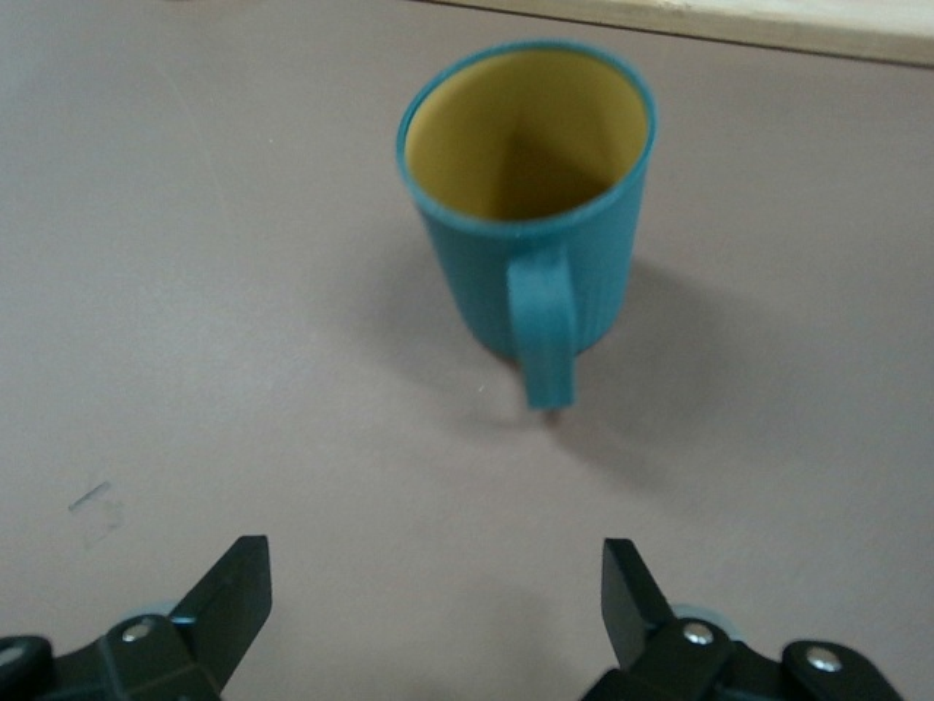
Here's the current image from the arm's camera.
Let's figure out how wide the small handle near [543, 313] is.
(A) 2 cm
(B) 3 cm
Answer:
A
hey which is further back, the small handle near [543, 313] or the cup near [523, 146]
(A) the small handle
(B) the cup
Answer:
B
